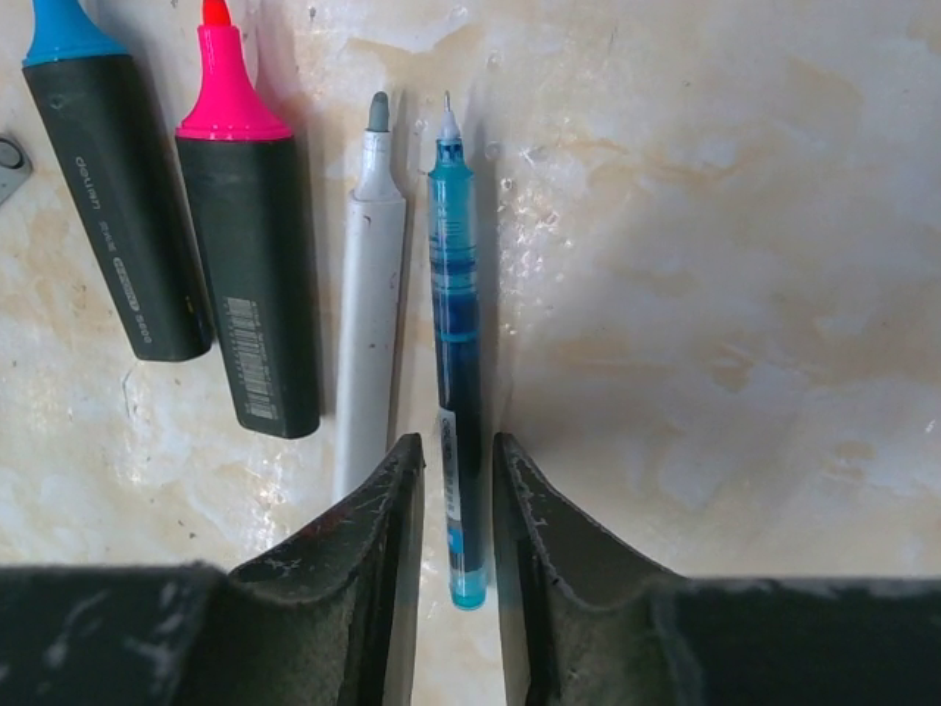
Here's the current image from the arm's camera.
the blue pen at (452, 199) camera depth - 12.4 cm
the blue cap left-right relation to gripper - left
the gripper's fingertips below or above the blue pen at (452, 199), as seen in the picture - below
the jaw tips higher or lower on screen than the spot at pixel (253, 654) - higher
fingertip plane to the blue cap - 6.1 cm
